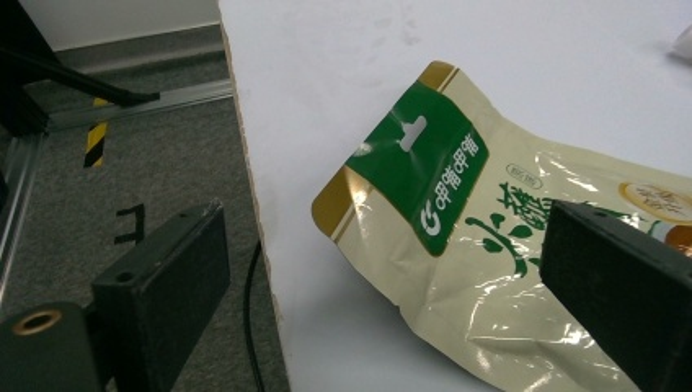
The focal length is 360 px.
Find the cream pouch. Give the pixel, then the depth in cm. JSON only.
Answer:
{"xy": [441, 172], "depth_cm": 14.9}

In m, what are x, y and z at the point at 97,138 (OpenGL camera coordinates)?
(-0.768, 0.179, -1.082)

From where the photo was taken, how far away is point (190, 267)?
0.07 metres

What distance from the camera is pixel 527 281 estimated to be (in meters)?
0.14

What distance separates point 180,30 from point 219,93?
1.095 feet

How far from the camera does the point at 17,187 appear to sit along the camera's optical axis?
0.97 m

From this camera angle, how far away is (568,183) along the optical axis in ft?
0.55

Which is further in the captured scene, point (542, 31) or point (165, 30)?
point (165, 30)

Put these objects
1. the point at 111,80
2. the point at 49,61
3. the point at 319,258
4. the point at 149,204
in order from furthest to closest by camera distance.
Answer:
1. the point at 111,80
2. the point at 49,61
3. the point at 149,204
4. the point at 319,258

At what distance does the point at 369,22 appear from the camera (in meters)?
0.26

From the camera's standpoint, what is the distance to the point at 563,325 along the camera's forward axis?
128mm

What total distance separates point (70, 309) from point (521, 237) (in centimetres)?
15.2

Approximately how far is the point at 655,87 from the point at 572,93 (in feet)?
0.17

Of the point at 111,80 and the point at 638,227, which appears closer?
the point at 638,227

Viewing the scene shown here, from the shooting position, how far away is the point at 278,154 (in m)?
0.18

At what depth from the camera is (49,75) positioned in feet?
3.31

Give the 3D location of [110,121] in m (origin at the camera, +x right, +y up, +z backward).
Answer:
(-0.755, 0.238, -1.122)

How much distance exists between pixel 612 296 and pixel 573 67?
0.20 metres
